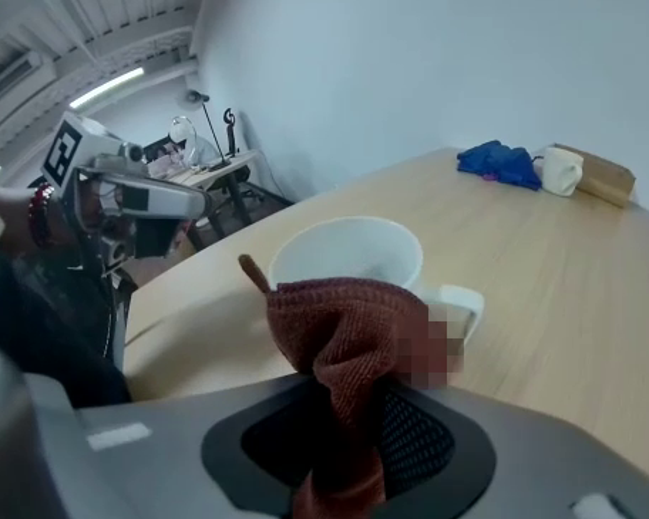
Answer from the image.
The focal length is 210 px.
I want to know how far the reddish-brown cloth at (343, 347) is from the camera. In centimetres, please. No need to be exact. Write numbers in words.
nine centimetres
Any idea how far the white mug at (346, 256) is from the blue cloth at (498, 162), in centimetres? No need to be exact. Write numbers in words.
forty-seven centimetres
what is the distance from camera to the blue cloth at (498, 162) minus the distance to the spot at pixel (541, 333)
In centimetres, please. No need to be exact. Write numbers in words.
twenty-three centimetres
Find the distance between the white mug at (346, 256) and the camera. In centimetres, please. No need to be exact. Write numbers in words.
fifteen centimetres
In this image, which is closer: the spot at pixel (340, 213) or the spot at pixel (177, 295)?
the spot at pixel (177, 295)
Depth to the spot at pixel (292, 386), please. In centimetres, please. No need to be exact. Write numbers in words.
eight centimetres
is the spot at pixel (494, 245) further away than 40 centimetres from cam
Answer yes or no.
no
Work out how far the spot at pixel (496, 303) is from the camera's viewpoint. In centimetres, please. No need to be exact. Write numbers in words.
sixteen centimetres
